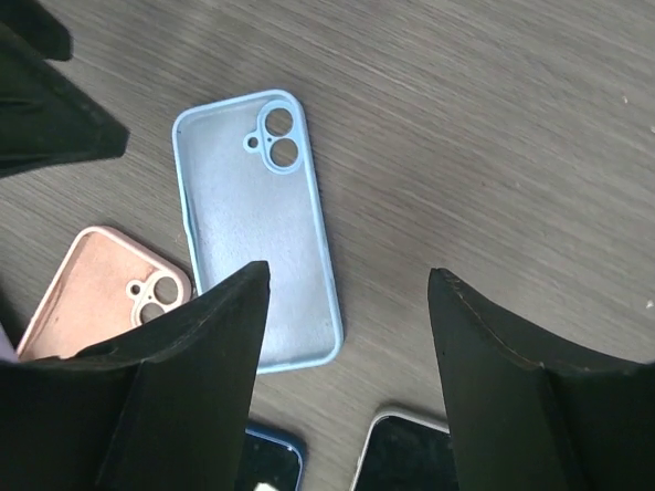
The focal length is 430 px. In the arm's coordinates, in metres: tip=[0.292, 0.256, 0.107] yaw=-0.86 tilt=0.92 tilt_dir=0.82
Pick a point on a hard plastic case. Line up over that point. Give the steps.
Hard plastic case: at (249, 208)
Where the gripper would land: (373, 263)
Error right in the picture ≈ -0.071 m
Error up in the picture ≈ 0.031 m
Picture right, in the arm's axes = (cos(yaw), sin(yaw)) = (cos(-0.86), sin(-0.86)) = (0.652, -0.758)
Picture up, in the arm's axes = (-sin(yaw), cos(yaw)) = (0.758, 0.652)
Move = error right × picture right + error up × picture up = -0.071 × (0.652, -0.758) + 0.031 × (0.758, 0.652) = (-0.023, 0.074) m
New position = tip + move = (0.292, 0.256) + (-0.023, 0.074) = (0.269, 0.330) m
Length of the move = √((-0.023)² + 0.074²) = 0.077 m
Lined up before moving (within 0.02 m)? 0.077 ≥ 0.02, so no
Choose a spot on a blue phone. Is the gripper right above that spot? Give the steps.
Blue phone: at (273, 452)
Where the gripper would land: (373, 263)
Error right in the picture ≈ -0.055 m
Error up in the picture ≈ -0.105 m
Picture right, in the arm's axes = (cos(yaw), sin(yaw)) = (cos(-0.86), sin(-0.86)) = (0.652, -0.758)
Picture up, in the arm's axes = (-sin(yaw), cos(yaw)) = (0.758, 0.652)
Move = error right × picture right + error up × picture up = -0.055 × (0.652, -0.758) + (-0.105) × (0.758, 0.652) = (-0.115, -0.027) m
New position = tip + move = (0.292, 0.256) + (-0.115, -0.027) = (0.177, 0.229) m
Length of the move = √((-0.115)² + (-0.027)²) = 0.118 m
Lined up (within 0.02 m)? 0.118 ≥ 0.02, so no
